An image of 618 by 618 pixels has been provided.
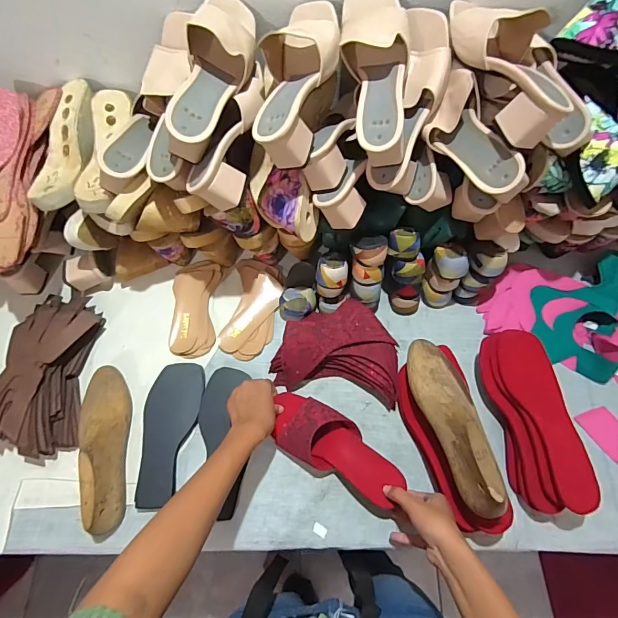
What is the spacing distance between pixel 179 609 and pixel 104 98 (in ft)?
4.249

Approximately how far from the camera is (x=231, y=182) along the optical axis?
1.692 feet

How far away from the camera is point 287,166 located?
1.578 ft

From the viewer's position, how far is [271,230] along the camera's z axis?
0.653 metres

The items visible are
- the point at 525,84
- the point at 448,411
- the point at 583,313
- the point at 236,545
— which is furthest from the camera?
the point at 583,313

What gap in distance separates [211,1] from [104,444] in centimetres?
62.5

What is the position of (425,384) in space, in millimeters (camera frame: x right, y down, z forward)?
(164, 106, 560)

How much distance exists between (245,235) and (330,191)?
0.167 metres

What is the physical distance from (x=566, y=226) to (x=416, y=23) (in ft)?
1.244

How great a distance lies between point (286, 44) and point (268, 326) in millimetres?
432

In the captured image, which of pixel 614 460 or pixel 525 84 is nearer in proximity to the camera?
pixel 525 84

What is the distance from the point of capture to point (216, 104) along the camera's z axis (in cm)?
48.5

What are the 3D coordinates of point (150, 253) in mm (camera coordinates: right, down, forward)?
(-291, -103, 730)

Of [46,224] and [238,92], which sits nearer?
[238,92]

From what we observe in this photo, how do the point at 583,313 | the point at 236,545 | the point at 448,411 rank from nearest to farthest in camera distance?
1. the point at 448,411
2. the point at 236,545
3. the point at 583,313

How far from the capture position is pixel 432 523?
18.31 inches

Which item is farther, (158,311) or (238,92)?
(158,311)

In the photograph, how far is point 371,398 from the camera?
645 millimetres

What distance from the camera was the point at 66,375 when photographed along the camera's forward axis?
65.2 cm

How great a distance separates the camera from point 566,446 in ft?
1.765

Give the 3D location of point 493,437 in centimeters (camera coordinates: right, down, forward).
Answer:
(28.5, 19.8, 62.0)

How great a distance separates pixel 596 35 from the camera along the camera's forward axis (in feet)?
1.598

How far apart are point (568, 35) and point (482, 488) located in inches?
22.54
